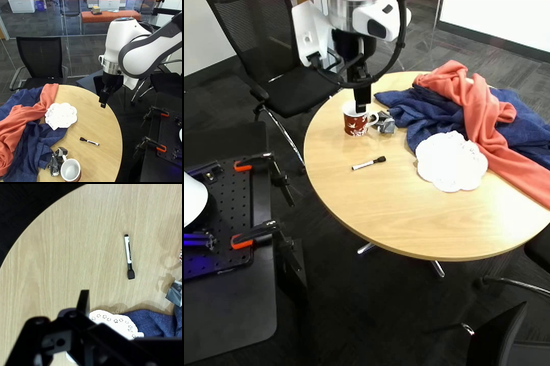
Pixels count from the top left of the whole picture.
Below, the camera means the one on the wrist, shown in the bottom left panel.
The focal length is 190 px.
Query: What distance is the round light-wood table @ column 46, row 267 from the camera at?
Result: 47.3 cm
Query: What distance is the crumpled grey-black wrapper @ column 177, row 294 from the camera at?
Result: 48.8 cm
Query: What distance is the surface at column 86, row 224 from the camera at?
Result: 44.6 cm
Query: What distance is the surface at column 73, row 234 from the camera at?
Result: 45.2 cm
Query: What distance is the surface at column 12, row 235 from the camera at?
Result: 112.8 cm
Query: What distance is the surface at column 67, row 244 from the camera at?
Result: 45.8 cm
